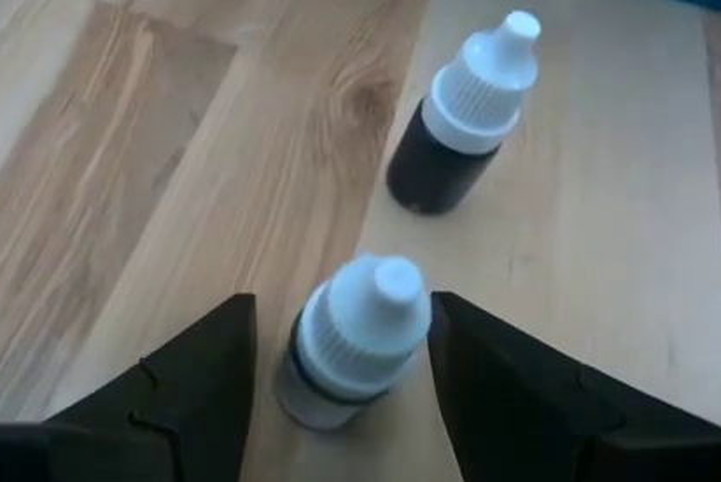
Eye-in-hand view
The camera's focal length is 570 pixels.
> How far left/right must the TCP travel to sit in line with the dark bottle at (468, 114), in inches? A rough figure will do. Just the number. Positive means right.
1
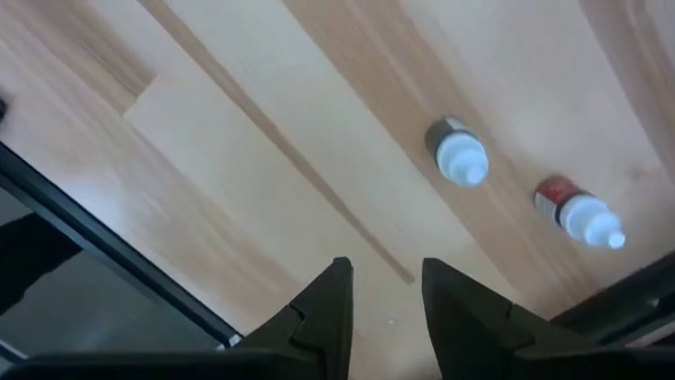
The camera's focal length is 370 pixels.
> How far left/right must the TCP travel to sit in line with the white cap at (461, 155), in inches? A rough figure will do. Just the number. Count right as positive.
1
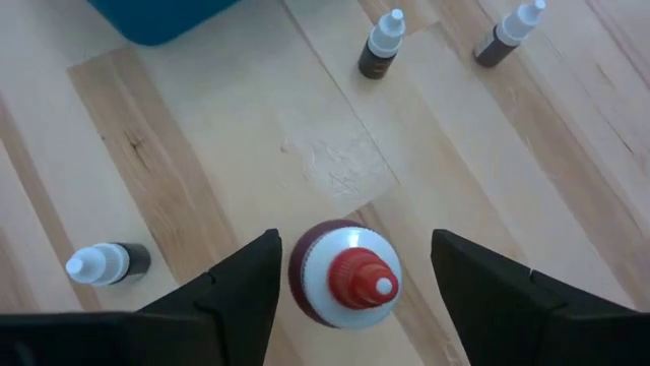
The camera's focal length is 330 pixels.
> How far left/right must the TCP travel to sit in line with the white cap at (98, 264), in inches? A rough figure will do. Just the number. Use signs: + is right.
-4
